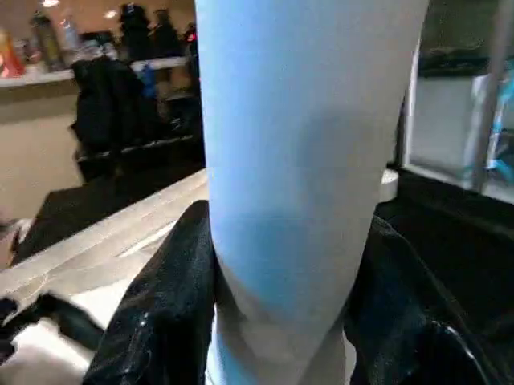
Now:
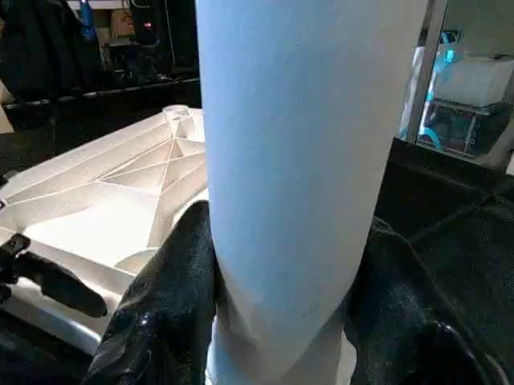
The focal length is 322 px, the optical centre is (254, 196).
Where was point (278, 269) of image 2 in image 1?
moved
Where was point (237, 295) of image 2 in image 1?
moved
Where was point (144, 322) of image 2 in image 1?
on the gripper
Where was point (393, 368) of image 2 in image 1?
on the gripper
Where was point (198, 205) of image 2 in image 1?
on the gripper
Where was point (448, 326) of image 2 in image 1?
on the gripper
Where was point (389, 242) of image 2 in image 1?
on the gripper
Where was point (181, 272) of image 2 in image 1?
on the gripper
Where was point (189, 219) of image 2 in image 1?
on the gripper
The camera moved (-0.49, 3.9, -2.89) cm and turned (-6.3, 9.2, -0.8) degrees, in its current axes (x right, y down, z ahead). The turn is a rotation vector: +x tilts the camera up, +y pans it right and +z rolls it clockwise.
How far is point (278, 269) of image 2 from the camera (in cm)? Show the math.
In image 1: it moved, so can't triangulate
Estimated depth ≈ 6.4 cm
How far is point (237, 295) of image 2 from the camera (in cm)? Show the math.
In image 1: it moved, so can't triangulate
Estimated depth ≈ 7.1 cm
